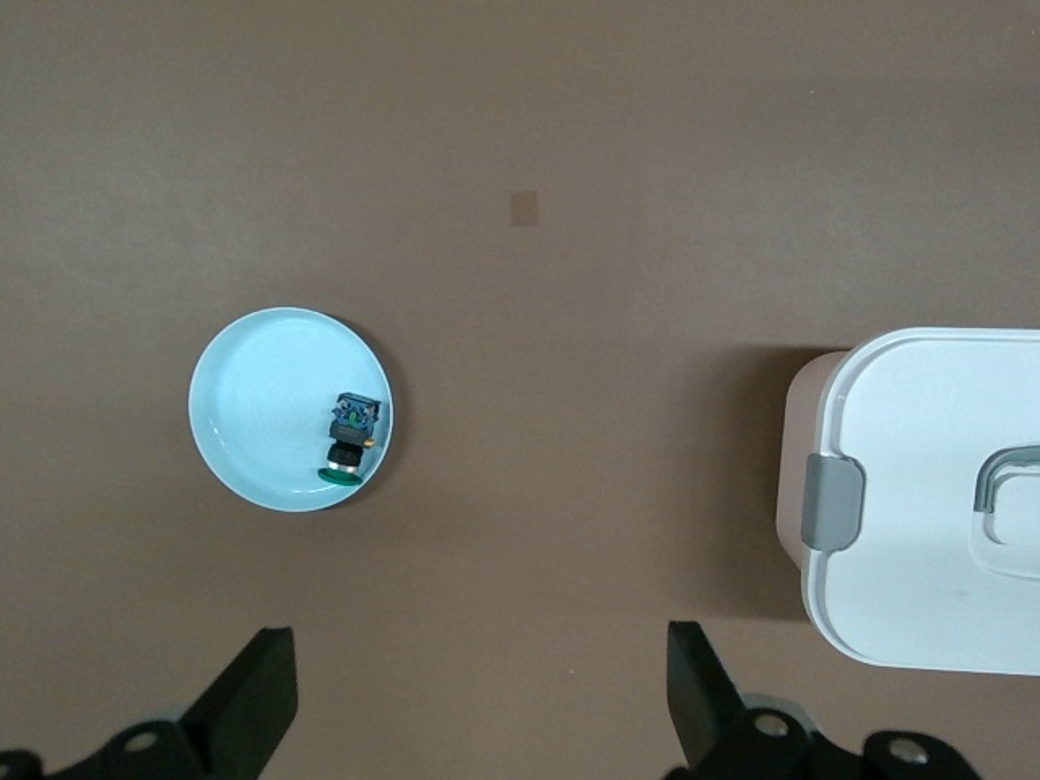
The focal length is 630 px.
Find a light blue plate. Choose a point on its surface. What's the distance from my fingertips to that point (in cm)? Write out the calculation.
Where the fingertips would meet: at (485, 635), depth ≈ 16.4 cm
Light blue plate: at (268, 381), depth ≈ 57.2 cm
Forward = object depth − fingertip depth = 57.2 − 16.4 = 40.8 cm
Right of the fingertips ≈ -22.3 cm
Down from the fingertips ≈ -7.7 cm
Total distance = √(forward² + right² + down²) = √(40.8² + (-22.3)² + (-7.7)²) = 47.1 cm
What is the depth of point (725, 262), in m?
0.552
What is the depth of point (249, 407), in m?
0.575
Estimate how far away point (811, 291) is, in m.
0.553
